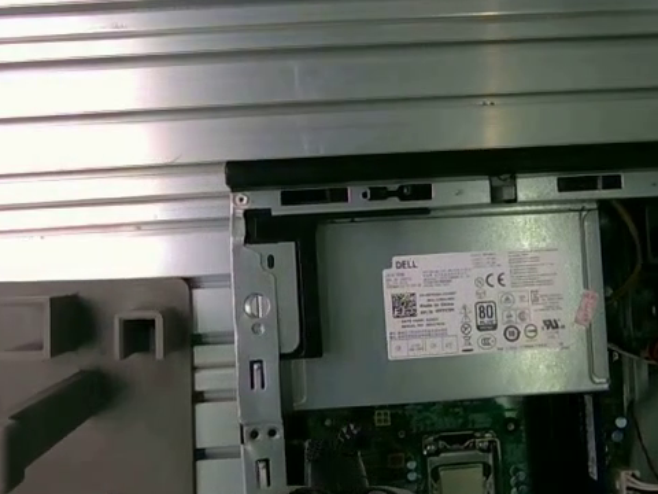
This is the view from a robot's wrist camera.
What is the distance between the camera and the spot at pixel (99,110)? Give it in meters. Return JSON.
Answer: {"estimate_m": 0.37}
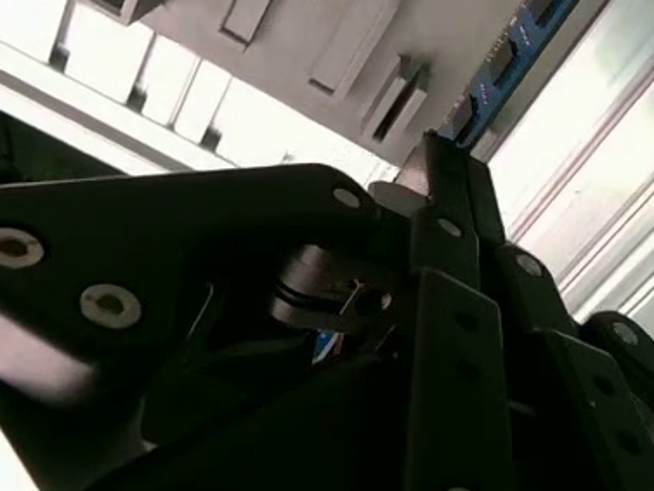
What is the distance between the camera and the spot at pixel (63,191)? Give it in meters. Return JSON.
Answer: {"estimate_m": 0.09}
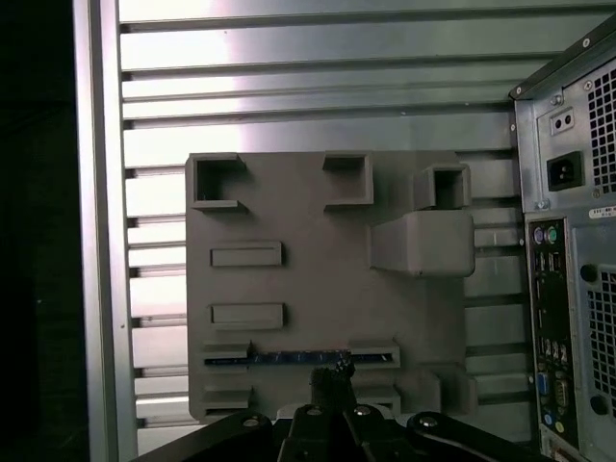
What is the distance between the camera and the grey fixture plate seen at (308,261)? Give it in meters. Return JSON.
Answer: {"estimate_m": 0.30}
